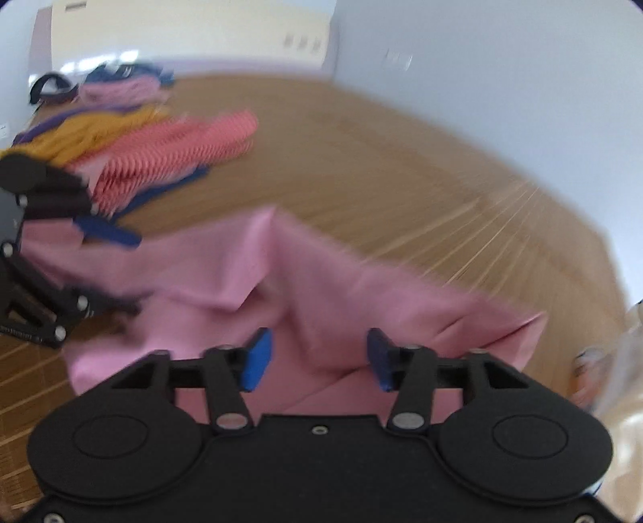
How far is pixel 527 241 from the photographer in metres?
0.485

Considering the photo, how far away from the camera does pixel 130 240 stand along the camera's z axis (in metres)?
0.208

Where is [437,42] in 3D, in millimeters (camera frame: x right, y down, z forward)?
(634, -1247, 1227)

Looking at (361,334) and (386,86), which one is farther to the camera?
(386,86)

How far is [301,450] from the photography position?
4.9 cm

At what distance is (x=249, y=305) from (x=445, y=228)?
328mm

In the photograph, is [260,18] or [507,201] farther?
[260,18]

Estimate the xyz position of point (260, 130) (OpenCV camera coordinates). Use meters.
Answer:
(-0.134, -0.284, 0.572)

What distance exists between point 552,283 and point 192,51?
173.4cm

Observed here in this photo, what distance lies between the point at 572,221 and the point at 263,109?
1083 millimetres

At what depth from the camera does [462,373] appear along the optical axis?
8.1 centimetres

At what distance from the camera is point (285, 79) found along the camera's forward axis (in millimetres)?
1285

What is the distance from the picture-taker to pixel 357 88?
1.601 metres

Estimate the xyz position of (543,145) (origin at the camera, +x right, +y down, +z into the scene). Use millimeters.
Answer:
(1078, -591, 1081)

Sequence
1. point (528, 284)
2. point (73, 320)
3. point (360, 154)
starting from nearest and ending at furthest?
point (73, 320) < point (528, 284) < point (360, 154)

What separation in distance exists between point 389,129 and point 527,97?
91.9 cm

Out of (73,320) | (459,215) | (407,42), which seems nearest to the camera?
(73,320)

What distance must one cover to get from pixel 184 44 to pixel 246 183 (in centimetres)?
138.1

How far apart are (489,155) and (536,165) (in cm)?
37.4

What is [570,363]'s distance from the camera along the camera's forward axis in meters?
0.257

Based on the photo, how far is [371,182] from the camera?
480 mm

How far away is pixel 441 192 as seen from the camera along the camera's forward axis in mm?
534

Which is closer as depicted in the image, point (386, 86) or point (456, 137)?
point (456, 137)
